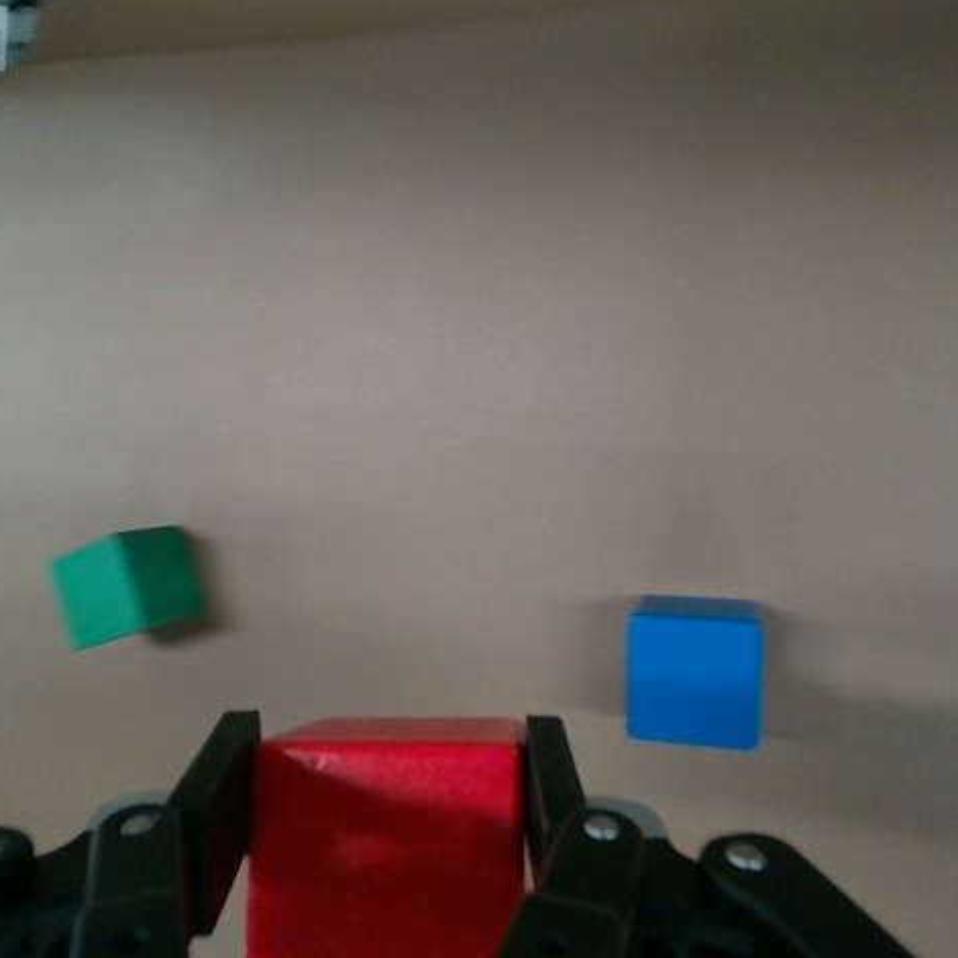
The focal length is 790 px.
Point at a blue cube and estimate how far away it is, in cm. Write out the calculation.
Pixel: (696, 671)
Opposite edges: (624, 673), (763, 673)
Apparent size = 763 - 624 = 139 px
Actual size ≈ 5.0 cm
Depth = focal length × actual size / apparent size = 790 × 5.0 / 139 = 28.4 cm
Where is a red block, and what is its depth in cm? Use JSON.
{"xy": [382, 826], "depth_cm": 14.5}
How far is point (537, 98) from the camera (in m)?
0.366
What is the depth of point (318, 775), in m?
0.147
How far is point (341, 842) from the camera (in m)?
0.145
